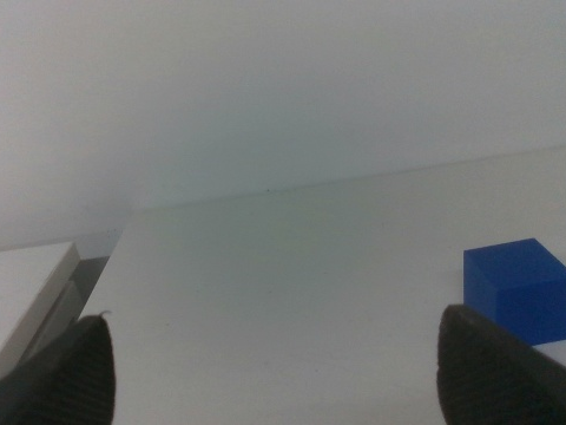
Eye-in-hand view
Q1. How far do I need to slide sideways to line up with the blue cube at x=519, y=289?
(A) left by 0.158 m
(B) right by 0.158 m
A1. (B) right by 0.158 m

Q2. Give me the depth of the blue cube at x=519, y=289.
(A) 0.215 m
(B) 0.519 m
(C) 0.334 m
A2. (C) 0.334 m

